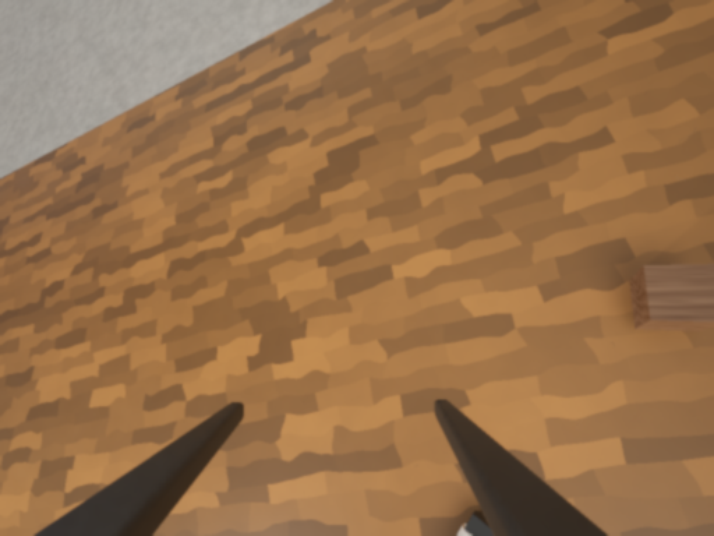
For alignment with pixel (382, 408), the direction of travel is right.
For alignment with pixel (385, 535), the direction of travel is right.
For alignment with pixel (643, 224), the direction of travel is right.
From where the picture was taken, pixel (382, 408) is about 11.5 inches away.
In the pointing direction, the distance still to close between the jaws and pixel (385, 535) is 4.6 inches.
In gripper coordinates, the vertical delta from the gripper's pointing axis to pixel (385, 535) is 5.2 inches down.
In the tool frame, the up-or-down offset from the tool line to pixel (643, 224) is 3.4 inches up.
